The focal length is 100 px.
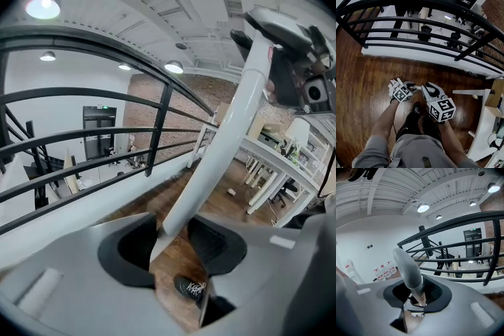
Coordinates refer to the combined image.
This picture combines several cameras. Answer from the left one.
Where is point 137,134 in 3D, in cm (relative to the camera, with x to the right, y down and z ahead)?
(-172.6, -186.5, 528.9)

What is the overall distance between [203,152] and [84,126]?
18.769 feet

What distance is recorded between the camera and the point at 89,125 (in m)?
4.193

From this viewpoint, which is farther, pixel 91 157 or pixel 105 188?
pixel 91 157

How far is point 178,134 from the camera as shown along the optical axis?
3.990 metres

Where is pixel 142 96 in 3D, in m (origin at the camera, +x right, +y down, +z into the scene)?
(-1.312, -3.648, 4.330)

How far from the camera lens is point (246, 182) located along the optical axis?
170.7 cm

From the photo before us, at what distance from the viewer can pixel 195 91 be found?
2979mm

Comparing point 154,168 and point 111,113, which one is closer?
point 154,168

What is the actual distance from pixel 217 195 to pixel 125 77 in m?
6.833

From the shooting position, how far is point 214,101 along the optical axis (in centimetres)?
275.6

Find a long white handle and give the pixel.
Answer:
(222, 131)

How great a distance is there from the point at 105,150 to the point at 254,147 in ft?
21.056

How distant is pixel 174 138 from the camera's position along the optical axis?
4.155 m

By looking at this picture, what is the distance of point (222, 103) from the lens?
0.520 m

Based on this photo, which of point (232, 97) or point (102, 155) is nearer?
point (232, 97)

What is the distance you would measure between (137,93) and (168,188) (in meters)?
5.681

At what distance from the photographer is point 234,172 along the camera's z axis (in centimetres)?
206.5
